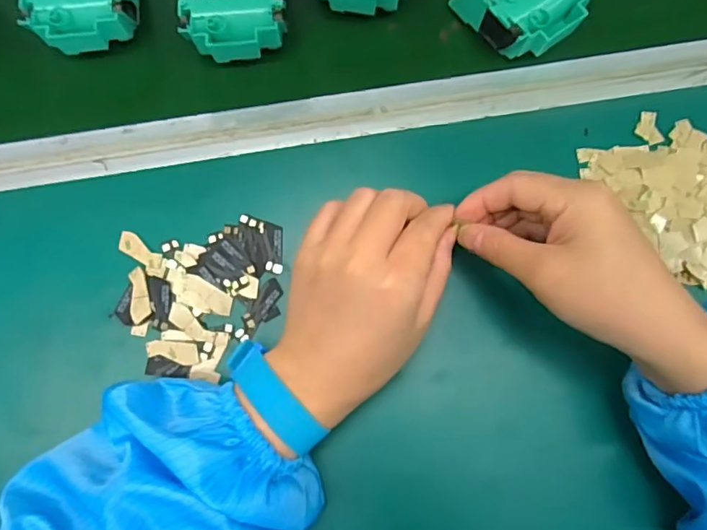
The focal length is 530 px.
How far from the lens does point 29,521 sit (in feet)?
0.87

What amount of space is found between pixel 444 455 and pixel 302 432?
0.339ft

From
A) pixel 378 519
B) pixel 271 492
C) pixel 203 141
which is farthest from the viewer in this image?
pixel 203 141

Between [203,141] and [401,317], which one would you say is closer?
[401,317]

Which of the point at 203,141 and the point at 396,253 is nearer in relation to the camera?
the point at 396,253

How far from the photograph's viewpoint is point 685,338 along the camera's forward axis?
27.0 cm

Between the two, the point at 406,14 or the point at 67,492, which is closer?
the point at 67,492

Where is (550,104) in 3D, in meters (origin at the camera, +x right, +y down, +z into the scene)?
(0.145, -0.118, 0.391)

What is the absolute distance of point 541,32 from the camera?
365mm

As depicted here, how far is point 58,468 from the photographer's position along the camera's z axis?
29.1 cm

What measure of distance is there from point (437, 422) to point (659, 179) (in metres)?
0.23

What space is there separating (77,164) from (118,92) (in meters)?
0.07

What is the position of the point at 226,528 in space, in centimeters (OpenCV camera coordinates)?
(-6.2, 12.9, 26.3)

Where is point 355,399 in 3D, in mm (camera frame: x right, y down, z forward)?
(1, 75, 298)

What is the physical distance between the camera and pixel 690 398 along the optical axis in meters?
0.28

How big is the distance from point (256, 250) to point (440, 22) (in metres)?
0.23

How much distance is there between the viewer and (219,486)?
10.34 inches

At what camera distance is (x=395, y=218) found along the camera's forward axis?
0.959 ft

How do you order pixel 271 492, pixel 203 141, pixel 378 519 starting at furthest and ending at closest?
pixel 203 141, pixel 378 519, pixel 271 492

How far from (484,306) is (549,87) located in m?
0.17

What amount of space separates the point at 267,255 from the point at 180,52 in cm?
17.8

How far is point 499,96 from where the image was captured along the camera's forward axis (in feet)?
1.28

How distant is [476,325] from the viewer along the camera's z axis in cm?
36.4
